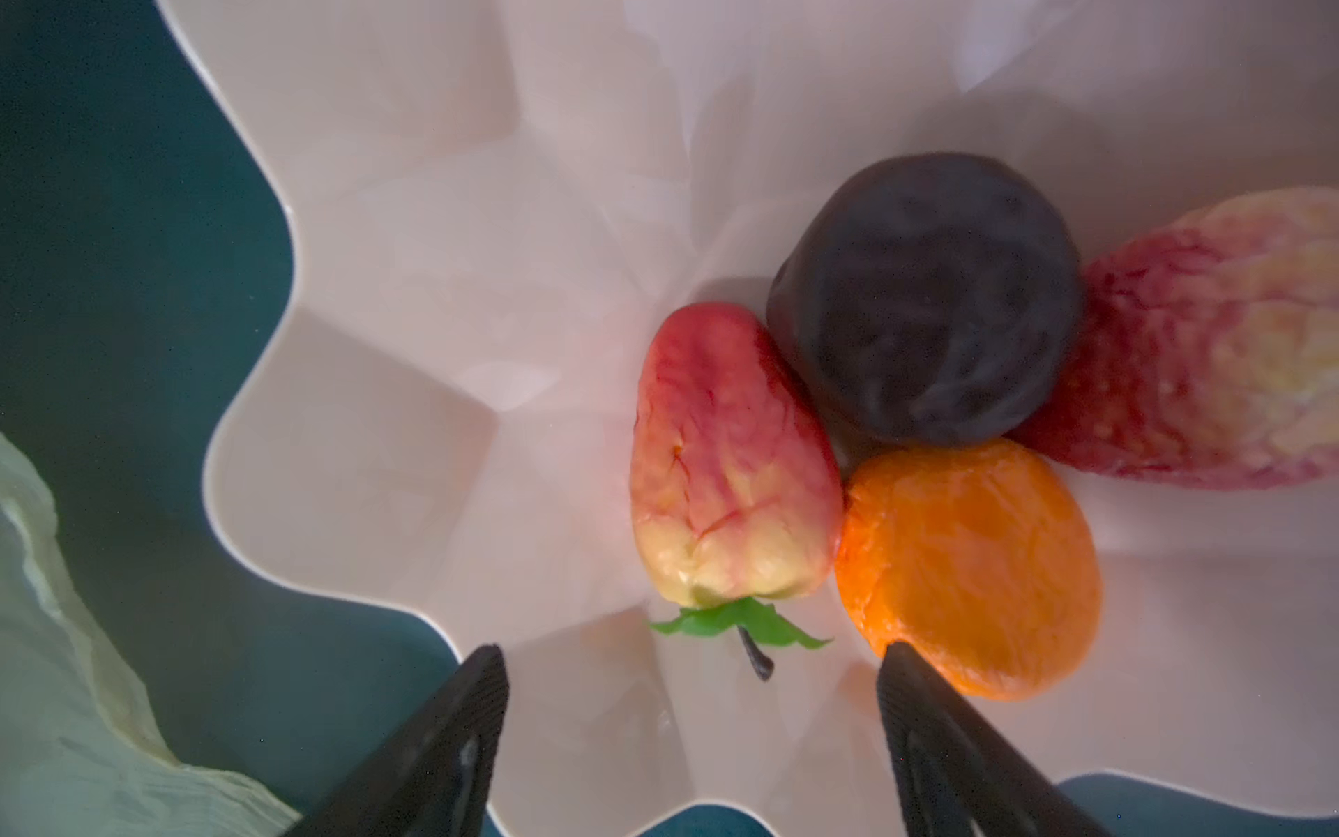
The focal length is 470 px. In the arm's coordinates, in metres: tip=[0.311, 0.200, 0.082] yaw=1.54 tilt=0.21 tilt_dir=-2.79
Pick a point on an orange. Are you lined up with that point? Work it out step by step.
Orange: at (969, 564)
Spot straight below the gripper: (681, 615)
Offset right in the picture ≈ 0.062 m
Offset up in the picture ≈ 0.018 m
Picture right, in the arm's axes = (cos(yaw), sin(yaw)) = (cos(1.54), sin(1.54)) = (0.031, 1.000)
Picture up, in the arm's axes = (-sin(yaw), cos(yaw)) = (-1.000, 0.031)
Move = offset right × picture right + offset up × picture up = 0.062 × (0.031, 1.000) + 0.018 × (-1.000, 0.031) = (-0.016, 0.063) m
New position = tip + move = (0.311, 0.200) + (-0.016, 0.063) = (0.295, 0.263) m
Distance to move = √((-0.016)² + 0.063²) = 0.065 m
Lined up (within 0.02 m)? 0.065 ≥ 0.02, so no
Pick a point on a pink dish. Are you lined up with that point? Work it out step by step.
Pink dish: at (406, 375)
Spot straight below the gripper: (681, 615)
Offset right in the picture ≈ -0.066 m
Offset up in the picture ≈ 0.052 m
Picture right, in the arm's axes = (cos(yaw), sin(yaw)) = (cos(1.54), sin(1.54)) = (0.031, 1.000)
Picture up, in the arm's axes = (-sin(yaw), cos(yaw)) = (-1.000, 0.031)
Move = offset right × picture right + offset up × picture up = -0.066 × (0.031, 1.000) + 0.052 × (-1.000, 0.031) = (-0.054, -0.064) m
New position = tip + move = (0.311, 0.200) + (-0.054, -0.064) = (0.257, 0.136) m
Distance to move = √((-0.054)² + (-0.064)²) = 0.084 m
Lined up (within 0.02 m)? 0.084 ≥ 0.02, so no
